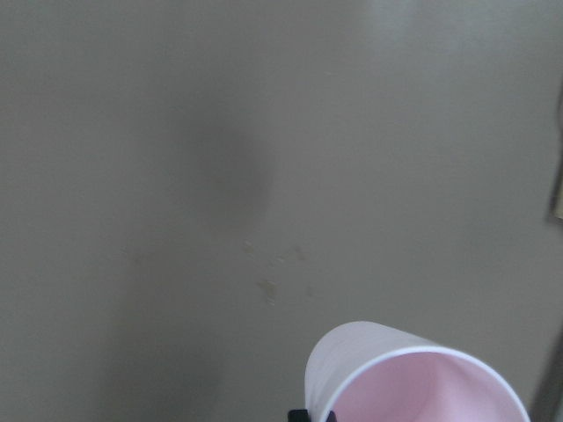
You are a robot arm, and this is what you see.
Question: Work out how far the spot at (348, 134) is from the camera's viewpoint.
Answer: About 35.3 centimeters.

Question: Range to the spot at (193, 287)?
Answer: About 34.5 centimeters.

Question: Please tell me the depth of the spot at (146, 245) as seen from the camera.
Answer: About 34.0 centimeters.

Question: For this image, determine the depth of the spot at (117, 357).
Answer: About 34.1 centimeters.

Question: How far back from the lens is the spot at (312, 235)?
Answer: About 35.3 centimeters.

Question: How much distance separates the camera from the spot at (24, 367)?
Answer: About 33.4 centimeters.

